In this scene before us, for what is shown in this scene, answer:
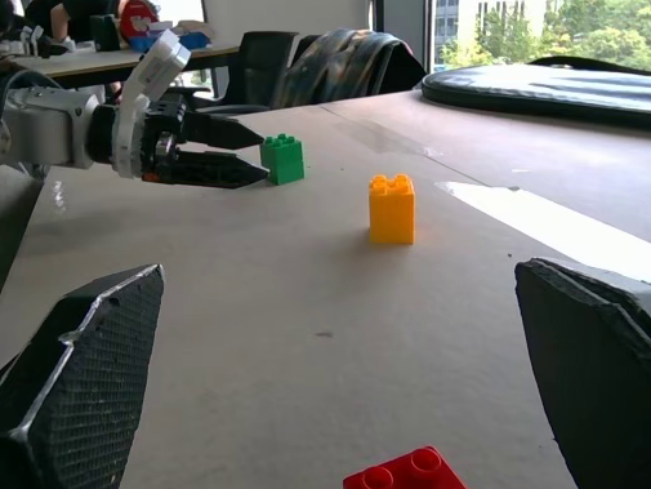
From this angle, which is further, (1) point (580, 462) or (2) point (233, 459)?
(2) point (233, 459)

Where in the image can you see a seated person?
[87, 8]

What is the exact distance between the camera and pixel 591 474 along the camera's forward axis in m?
0.078

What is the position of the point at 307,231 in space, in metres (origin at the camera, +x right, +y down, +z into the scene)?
(-0.014, -0.010, 0.387)

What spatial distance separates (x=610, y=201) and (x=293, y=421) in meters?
0.309

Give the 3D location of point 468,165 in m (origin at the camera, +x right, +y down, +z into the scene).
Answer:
(0.136, -0.076, 0.495)

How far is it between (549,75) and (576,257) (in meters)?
0.515

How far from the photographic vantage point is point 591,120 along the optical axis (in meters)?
0.613

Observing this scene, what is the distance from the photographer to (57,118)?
1.250ft

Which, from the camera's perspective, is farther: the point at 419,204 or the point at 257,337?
the point at 419,204

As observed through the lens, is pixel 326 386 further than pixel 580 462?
Yes

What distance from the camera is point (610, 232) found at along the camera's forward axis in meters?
0.352

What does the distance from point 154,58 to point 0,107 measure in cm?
12.0

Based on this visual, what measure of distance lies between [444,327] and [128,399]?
0.699 feet

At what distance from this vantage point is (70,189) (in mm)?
521

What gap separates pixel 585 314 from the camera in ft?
0.256

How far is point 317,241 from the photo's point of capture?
0.370 meters

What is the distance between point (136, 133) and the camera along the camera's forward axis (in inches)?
15.14
